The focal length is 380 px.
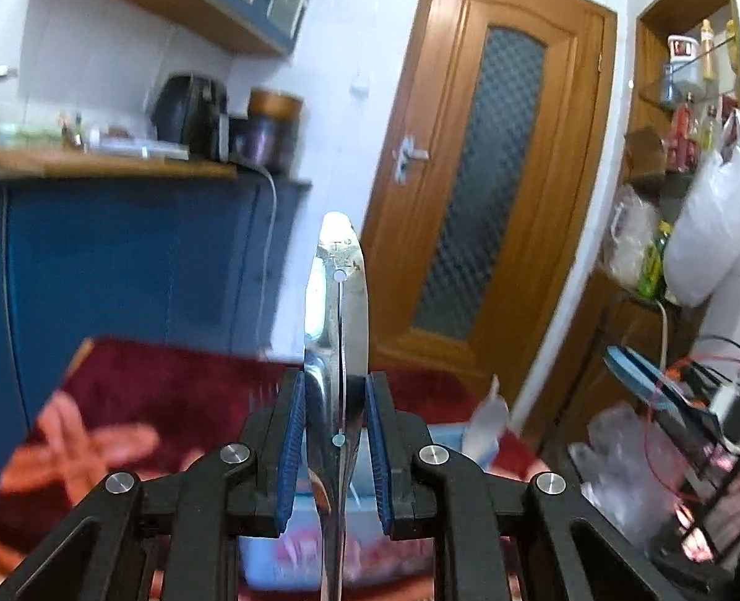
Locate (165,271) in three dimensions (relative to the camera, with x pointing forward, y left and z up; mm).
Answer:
(830, 493, 68)

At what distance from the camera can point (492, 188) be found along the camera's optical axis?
53.16 inches

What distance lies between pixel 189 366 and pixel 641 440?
646 millimetres

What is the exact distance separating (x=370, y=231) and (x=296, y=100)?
0.587m

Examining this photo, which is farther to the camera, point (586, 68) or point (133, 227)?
point (586, 68)

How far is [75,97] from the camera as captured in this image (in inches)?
29.84

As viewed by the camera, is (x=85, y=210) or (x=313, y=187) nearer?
(x=85, y=210)

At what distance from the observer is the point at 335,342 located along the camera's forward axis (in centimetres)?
12.1

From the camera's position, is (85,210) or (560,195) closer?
(85,210)

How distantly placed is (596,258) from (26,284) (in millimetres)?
1658

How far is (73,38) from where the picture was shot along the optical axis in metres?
0.641

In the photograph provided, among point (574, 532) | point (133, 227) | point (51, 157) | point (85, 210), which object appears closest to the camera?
point (574, 532)

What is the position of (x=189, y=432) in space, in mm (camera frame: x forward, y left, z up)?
(328, 173, -131)

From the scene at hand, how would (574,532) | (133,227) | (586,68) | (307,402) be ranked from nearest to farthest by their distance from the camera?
(574,532) → (307,402) → (133,227) → (586,68)

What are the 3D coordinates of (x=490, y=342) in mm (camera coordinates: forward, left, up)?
(1518, -499, -174)

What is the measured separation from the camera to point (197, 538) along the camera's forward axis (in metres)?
0.052

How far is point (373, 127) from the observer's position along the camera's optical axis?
1.411m

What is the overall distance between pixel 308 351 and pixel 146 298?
834 millimetres

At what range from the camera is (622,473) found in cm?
43.4

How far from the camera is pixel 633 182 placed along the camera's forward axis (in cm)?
103.8

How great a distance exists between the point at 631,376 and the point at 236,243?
1098mm

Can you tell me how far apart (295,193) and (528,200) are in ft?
3.016

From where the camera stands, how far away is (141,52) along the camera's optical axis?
0.917 m
